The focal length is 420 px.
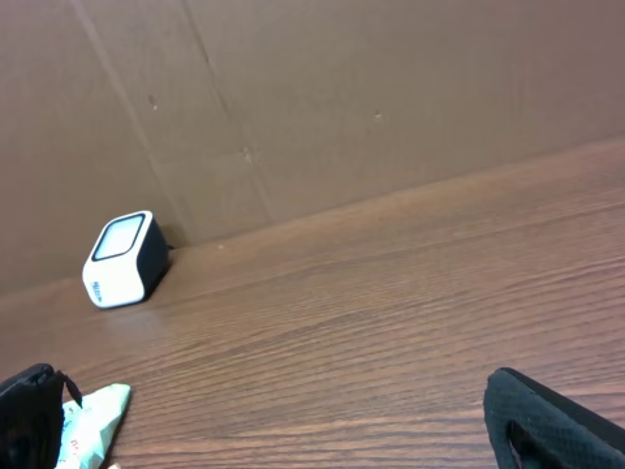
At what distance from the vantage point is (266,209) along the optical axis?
0.644m

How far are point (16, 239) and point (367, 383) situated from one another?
708 mm

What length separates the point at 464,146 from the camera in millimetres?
572

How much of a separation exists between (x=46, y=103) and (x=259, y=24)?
0.342 metres

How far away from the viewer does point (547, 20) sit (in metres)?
0.496

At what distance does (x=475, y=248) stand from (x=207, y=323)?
296mm

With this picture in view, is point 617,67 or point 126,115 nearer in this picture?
point 617,67

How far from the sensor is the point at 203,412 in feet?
1.146

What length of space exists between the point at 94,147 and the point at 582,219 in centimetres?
63.7

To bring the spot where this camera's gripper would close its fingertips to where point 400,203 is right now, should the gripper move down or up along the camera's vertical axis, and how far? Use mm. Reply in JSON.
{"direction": "up", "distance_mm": 76}

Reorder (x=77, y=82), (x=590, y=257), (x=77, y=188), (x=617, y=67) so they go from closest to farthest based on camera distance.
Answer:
(x=590, y=257), (x=617, y=67), (x=77, y=82), (x=77, y=188)

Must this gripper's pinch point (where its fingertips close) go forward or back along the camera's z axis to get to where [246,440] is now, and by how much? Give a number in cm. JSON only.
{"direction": "forward", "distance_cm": 21.7}

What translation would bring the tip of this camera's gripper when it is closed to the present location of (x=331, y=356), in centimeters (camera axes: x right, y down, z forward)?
(2.2, 7.0, 27.0)

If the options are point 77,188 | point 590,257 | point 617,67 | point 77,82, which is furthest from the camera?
point 77,188

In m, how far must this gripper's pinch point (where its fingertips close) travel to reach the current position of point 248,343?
0.334

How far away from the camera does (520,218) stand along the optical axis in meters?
0.462

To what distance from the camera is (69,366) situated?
472 mm

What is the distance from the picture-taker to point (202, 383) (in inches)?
15.07

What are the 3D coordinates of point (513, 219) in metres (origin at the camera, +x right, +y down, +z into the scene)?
(0.213, -0.016, 0.463)

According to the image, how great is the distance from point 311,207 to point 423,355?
0.340 meters

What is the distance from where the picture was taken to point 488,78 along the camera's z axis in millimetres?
530

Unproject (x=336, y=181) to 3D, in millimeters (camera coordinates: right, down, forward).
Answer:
(33, -76, 612)

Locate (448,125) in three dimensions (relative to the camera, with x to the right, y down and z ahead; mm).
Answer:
(176, -142, 561)

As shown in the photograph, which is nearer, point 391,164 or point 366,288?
point 366,288

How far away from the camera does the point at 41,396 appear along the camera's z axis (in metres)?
0.083

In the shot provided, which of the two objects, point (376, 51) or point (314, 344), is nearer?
point (314, 344)

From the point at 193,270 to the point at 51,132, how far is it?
1.010ft
